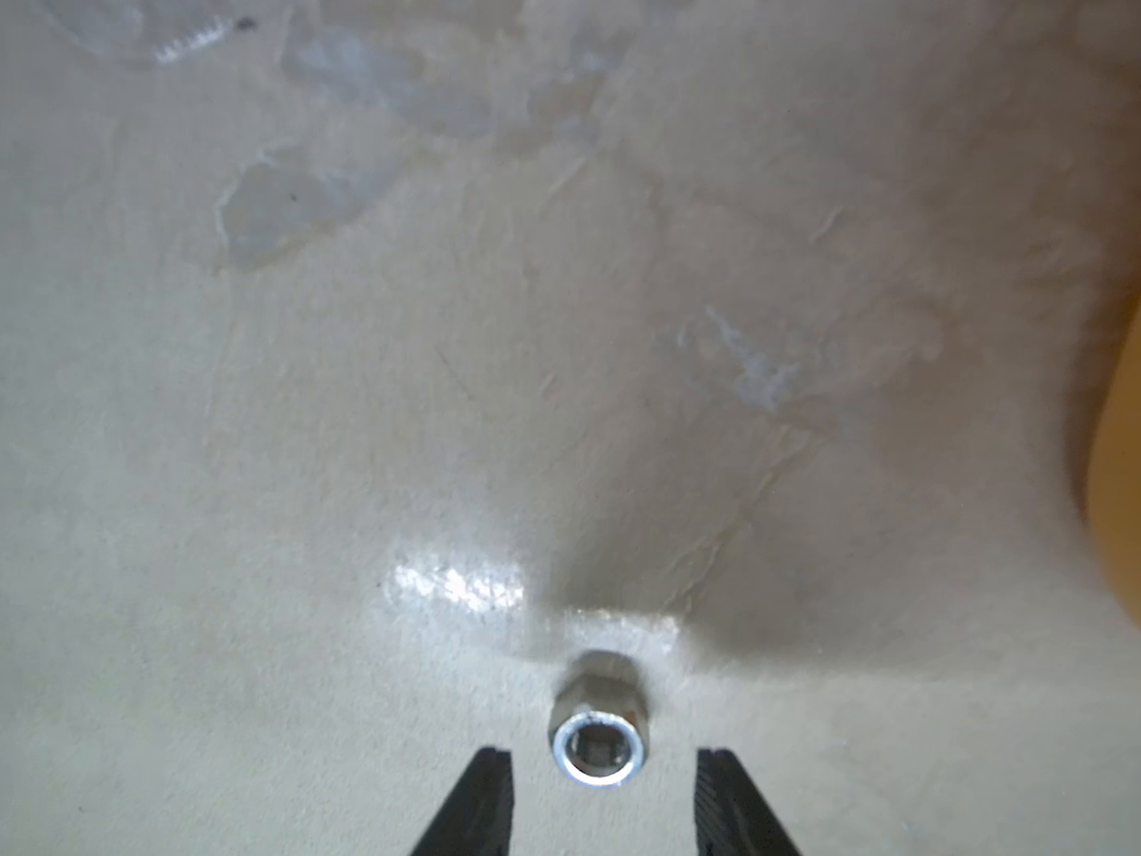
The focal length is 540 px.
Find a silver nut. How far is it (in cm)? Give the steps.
Position in the image: (599, 707)
Edge pixels: (550, 729), (644, 729)
Size in pixels = 644 - 550 = 94 px
Physical size ≈ 1.9 cm
Distance from the camera = focal length * physical size / size in pixels = 540 * 1.9 / 94 = 10.9 cm
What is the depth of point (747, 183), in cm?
8.5
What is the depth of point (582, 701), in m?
0.111
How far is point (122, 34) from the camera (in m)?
0.083
